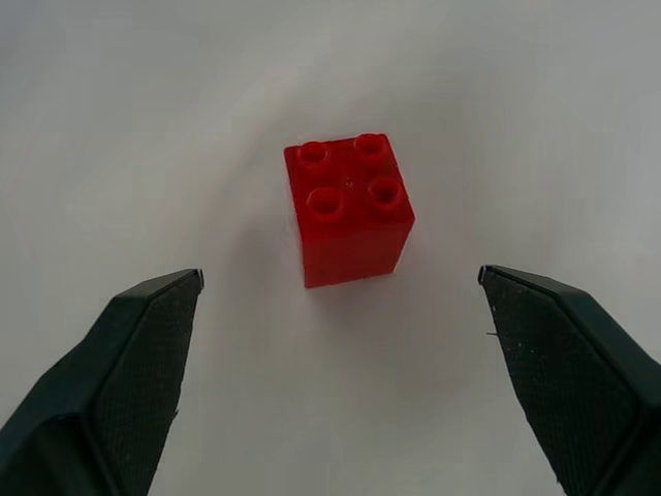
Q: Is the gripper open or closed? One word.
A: Open
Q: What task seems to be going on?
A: The gripper seems to be lining up to pick up a red toy block.
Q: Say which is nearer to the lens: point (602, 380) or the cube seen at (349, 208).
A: Comparing point (602, 380) and the cube seen at (349, 208), the smaller distance from the camera belongs to point (602, 380).
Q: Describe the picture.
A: A red toy brick with four round studs on top sits on a plain pale surface between two dark gripper fingers.
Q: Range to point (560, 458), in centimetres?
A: In this image, the depth of point (560, 458) is roughly 7.0 centimetres.
